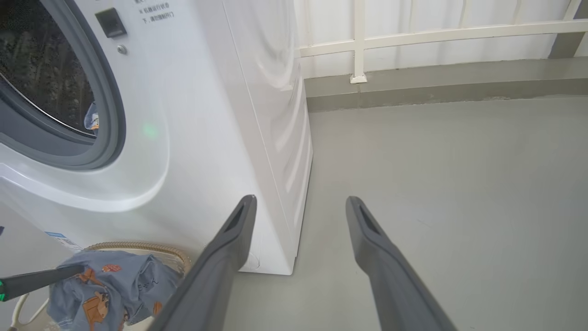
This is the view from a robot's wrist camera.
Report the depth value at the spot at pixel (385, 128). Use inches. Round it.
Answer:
I'd say 32 inches.
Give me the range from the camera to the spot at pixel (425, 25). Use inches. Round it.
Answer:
Close to 34 inches.
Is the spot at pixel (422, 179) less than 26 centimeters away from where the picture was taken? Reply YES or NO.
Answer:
NO.
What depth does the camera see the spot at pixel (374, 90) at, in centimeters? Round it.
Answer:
The depth is 92 centimeters.
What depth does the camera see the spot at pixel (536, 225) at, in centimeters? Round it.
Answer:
The depth is 43 centimeters.
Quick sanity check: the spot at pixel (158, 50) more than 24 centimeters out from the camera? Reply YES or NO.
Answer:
NO.
